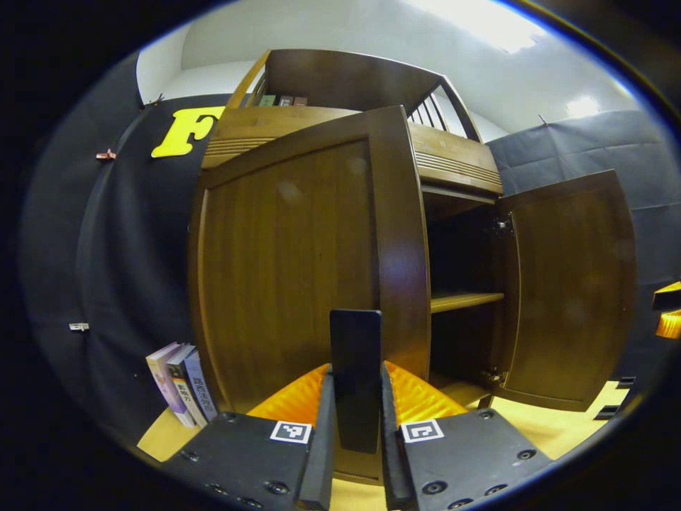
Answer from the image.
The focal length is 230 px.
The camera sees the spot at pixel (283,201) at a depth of 19.4 cm.
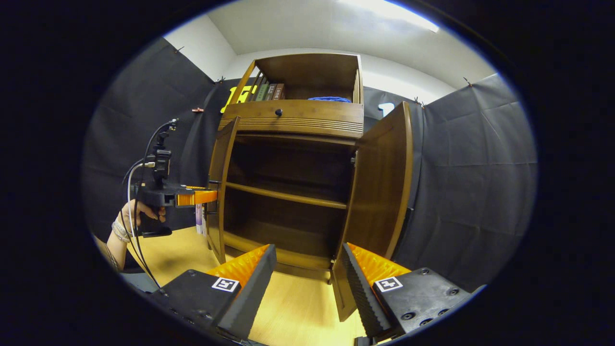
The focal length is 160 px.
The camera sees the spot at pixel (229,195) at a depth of 70.1 cm.
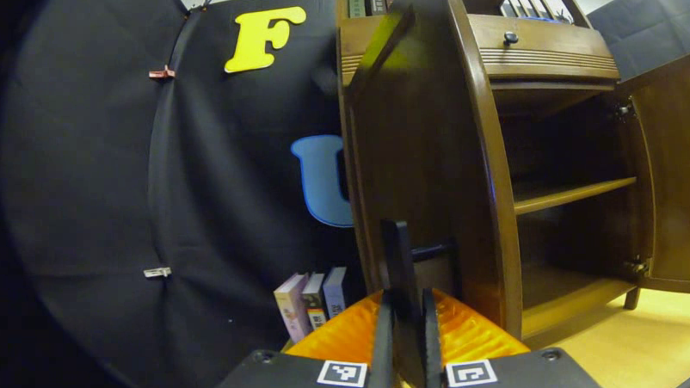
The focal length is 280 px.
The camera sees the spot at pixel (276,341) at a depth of 82.0 cm.
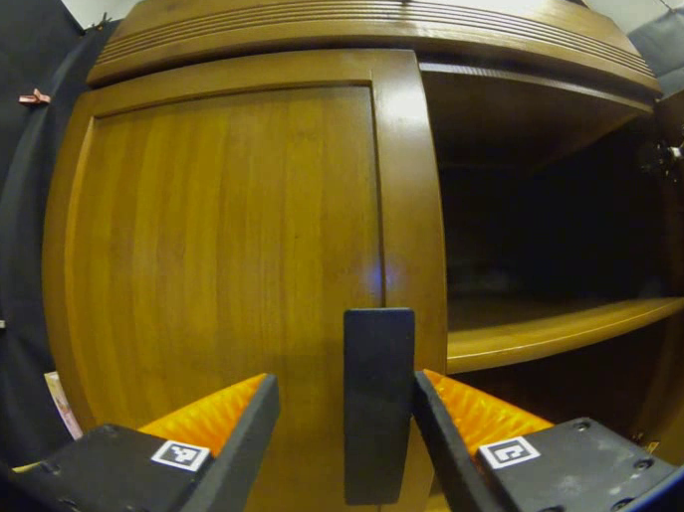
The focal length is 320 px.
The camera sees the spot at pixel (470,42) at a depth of 16.5 cm.
